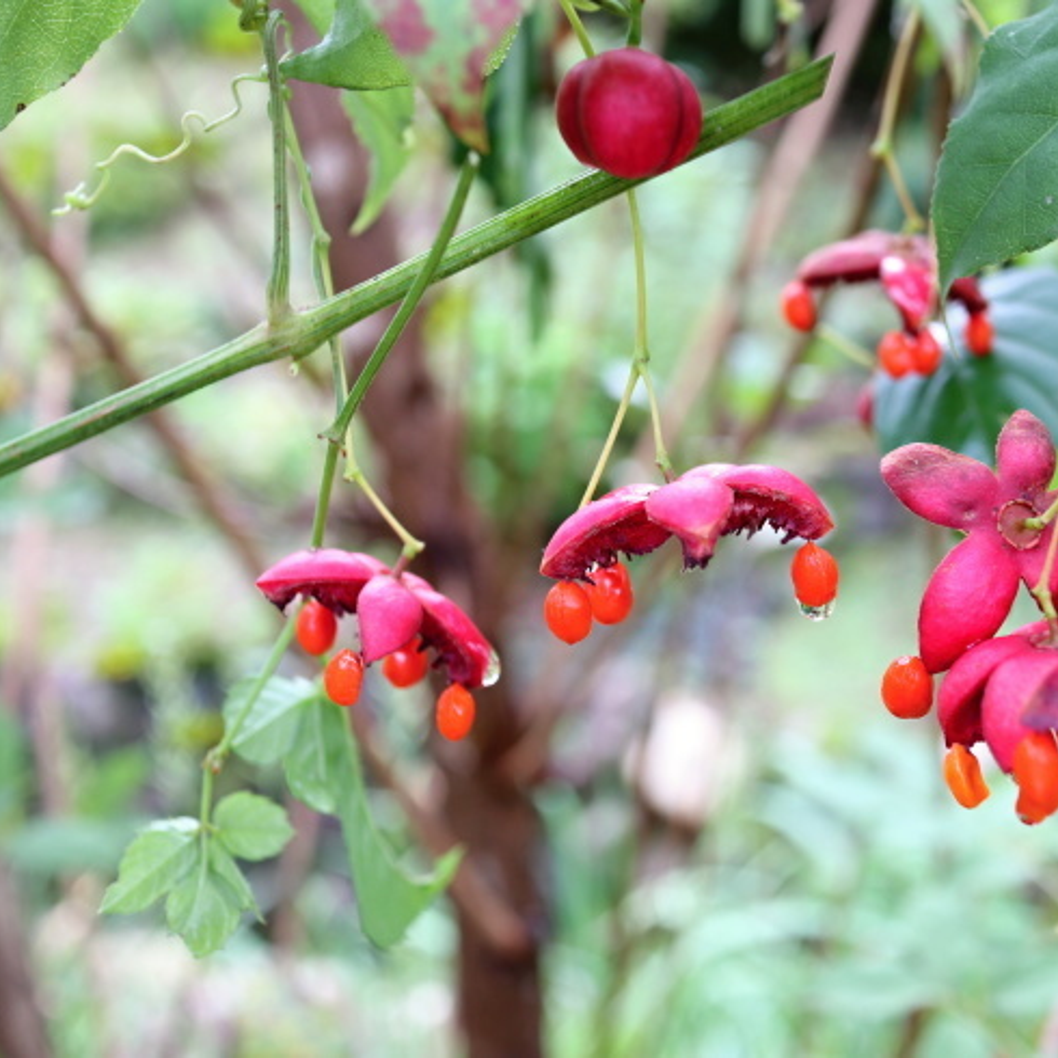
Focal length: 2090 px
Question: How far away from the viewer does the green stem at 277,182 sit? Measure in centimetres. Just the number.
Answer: 17.6

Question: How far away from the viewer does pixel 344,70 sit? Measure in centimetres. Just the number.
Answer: 16.7

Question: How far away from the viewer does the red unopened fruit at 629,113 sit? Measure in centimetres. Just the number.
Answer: 16.6

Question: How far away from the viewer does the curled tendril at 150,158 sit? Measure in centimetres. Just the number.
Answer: 20.6

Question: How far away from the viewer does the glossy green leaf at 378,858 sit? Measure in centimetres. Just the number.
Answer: 20.4

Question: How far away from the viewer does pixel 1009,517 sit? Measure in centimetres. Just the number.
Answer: 16.9

